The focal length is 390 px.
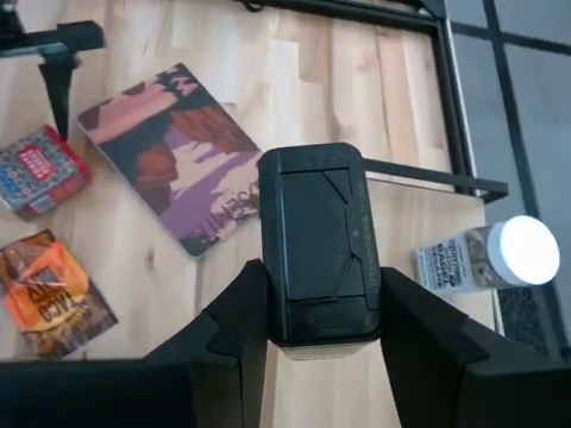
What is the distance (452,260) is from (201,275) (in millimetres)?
270

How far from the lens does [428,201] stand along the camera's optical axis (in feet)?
1.184

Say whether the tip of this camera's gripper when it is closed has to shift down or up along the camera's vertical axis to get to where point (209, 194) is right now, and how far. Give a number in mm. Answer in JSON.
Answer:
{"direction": "up", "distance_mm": 43}

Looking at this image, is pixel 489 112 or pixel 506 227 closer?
pixel 506 227

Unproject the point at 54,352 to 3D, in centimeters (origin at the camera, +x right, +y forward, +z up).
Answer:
(-23.1, 38.1, -13.8)

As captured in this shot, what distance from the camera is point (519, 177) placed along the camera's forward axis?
5.193 feet

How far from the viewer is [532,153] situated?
1.639 metres

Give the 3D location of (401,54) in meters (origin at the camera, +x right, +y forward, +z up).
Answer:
(0.183, 0.603, 0.252)

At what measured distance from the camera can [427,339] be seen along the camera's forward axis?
0.072m

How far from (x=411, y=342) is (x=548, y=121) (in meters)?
2.060

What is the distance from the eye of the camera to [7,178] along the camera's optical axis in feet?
1.234

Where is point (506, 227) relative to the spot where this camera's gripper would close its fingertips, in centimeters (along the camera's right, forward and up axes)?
(12.9, 13.3, 1.1)

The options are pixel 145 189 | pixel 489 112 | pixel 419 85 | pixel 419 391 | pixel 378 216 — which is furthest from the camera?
pixel 489 112

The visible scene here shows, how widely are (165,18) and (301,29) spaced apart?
193 millimetres

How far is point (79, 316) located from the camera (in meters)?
0.394

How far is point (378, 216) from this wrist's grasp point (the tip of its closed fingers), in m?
0.246

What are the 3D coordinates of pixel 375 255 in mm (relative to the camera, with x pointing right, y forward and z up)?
(24, 103, -11)

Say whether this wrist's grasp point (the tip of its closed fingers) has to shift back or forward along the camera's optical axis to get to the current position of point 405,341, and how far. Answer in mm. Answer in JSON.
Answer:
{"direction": "back", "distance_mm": 28}

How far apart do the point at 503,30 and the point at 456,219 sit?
6.281 ft

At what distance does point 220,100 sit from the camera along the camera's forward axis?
1.660 feet

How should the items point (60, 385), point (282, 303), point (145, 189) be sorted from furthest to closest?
point (145, 189)
point (282, 303)
point (60, 385)

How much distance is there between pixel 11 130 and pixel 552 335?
67.23 inches

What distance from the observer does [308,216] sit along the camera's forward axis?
0.348 ft

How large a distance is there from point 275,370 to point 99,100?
1.256ft

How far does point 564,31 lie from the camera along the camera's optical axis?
191.7 centimetres

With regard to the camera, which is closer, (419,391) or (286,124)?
(419,391)

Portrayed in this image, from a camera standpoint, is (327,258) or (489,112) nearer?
(327,258)
